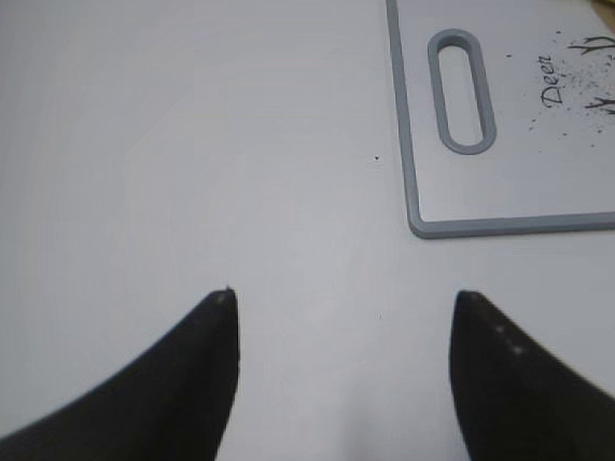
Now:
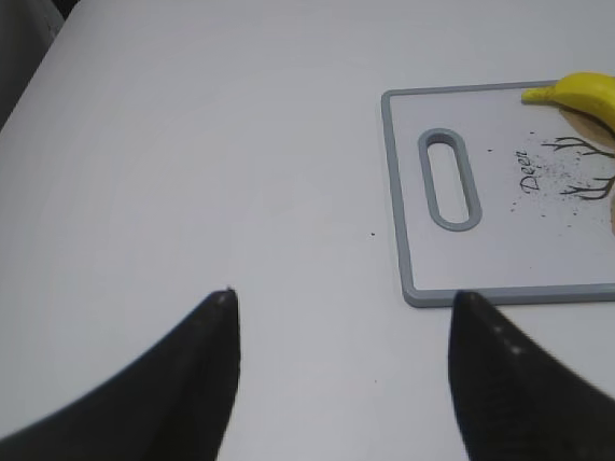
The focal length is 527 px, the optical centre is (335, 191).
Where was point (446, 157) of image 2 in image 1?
[459, 64]
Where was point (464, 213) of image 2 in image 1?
[477, 134]
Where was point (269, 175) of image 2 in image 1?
[262, 89]
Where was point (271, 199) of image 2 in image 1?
[265, 119]
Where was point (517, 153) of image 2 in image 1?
[540, 58]
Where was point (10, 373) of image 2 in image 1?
[7, 312]
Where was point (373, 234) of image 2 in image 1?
[376, 157]
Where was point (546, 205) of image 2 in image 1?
[569, 121]
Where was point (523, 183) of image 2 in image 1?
[545, 95]
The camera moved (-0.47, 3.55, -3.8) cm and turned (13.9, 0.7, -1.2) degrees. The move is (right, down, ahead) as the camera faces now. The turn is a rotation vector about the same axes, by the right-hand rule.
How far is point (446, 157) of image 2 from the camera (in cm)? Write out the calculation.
Same point in image 1: (459, 64)
Lens distortion: small
With the camera's turn undone = (459, 64) rotated by (-13.9, -0.7, 1.2) degrees = (450, 197)
Disparity in y = 197 - 157 = 40 px
Pixels from centre = 197 - 191 = 6 px
Depth = (focal length × move down - pixels from centre × move ahead) / disparity = (527 × 3.55 - 6 × (-3.8)) / 40 = (1870.85 - (-22.8)) / 40 = 1893.65 / 40 = 47.3 cm
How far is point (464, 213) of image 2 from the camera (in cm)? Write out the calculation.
Same point in image 1: (477, 134)
Lens distortion: small
With the camera's turn undone = (477, 134) rotated by (-13.9, -0.7, 1.2) degrees = (470, 265)
Disparity in y = 265 - 213 = 52 px
Pixels from centre = 265 - 191 = 74 px
Depth = (focal length × move down - pixels from centre × move ahead) / disparity = (527 × 3.55 - 74 × (-3.8)) / 52 = (1870.85 - (-281.2)) / 52 = 2152.05 / 52 = 41.4 cm
